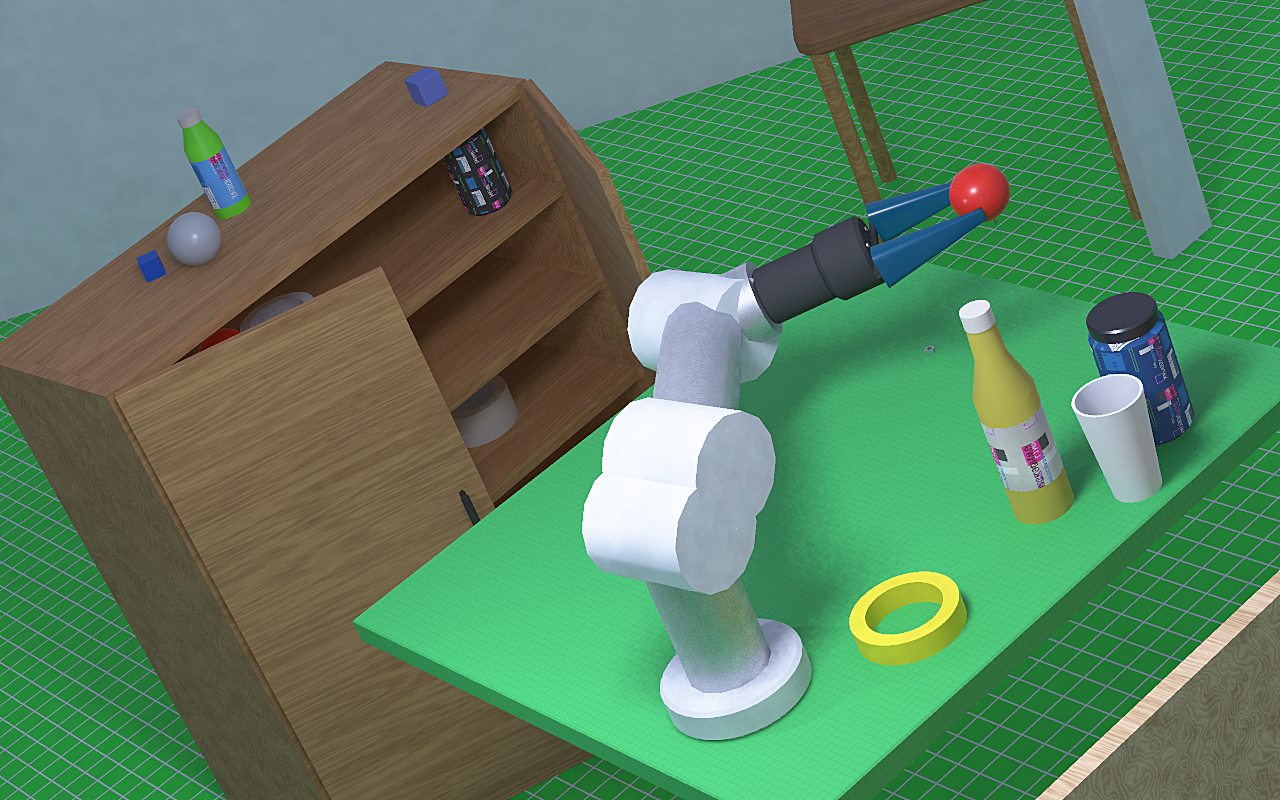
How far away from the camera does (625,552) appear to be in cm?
262.8

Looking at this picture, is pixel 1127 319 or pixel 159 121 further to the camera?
pixel 159 121

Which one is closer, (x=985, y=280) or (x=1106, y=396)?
(x=1106, y=396)

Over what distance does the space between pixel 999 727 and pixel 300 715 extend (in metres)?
0.876

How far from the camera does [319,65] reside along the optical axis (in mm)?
5448

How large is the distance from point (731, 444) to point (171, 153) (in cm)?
312.4

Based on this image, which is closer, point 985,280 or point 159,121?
point 985,280

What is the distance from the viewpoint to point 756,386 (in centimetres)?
320.8

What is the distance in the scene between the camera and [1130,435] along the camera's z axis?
107.62 inches

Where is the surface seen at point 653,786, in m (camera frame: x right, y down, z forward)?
(0.017, 0.495, 3.762)

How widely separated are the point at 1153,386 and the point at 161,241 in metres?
1.499

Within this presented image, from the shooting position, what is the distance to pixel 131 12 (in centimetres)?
539.5

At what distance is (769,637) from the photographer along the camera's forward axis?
2.748 metres

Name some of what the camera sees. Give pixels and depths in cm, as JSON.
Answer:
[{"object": "cup", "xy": [1120, 435], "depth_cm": 273.1}]

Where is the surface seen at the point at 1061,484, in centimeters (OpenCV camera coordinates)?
(40.1, 8.0, 279.5)

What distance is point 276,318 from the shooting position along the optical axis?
137.03 inches

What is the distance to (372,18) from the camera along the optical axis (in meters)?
5.398

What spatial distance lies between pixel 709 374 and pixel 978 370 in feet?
0.828
